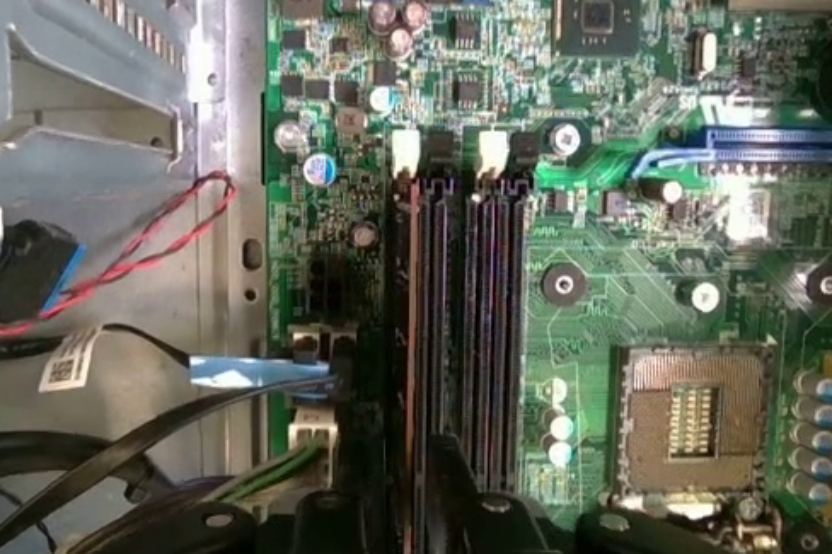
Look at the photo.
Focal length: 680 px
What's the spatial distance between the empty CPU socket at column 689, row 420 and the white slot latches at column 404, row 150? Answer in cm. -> 11.2
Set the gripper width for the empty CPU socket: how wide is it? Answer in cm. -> 4.1
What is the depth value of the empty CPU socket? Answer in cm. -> 18.7
